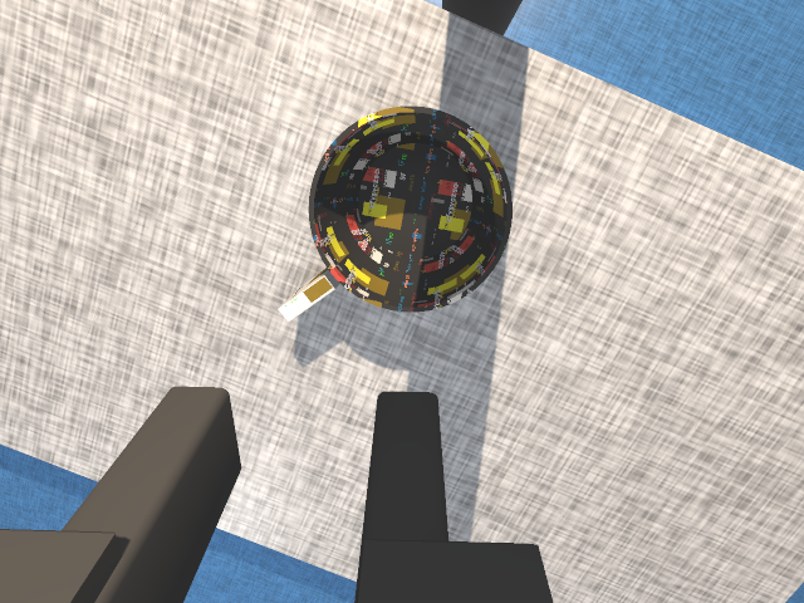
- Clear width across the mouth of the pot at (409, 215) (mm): 145
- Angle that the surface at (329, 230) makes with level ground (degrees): 81
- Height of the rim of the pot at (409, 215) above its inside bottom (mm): 89
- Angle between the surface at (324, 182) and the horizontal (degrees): 84
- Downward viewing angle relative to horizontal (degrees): 72
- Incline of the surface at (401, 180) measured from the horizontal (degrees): 0
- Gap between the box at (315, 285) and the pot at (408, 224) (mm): 12
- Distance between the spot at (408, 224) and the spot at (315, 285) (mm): 111
